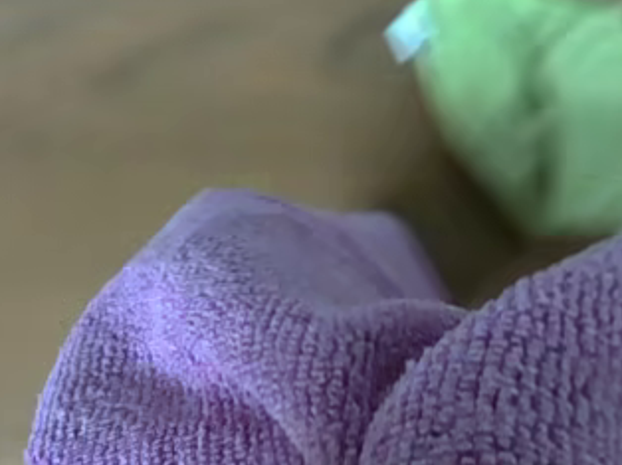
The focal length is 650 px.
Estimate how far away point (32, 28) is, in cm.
38.6
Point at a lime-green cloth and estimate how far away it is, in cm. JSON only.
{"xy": [621, 115], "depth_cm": 30.2}
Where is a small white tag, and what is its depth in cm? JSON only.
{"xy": [409, 30], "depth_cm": 36.1}
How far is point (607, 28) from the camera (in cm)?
33.7
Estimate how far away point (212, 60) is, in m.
0.373
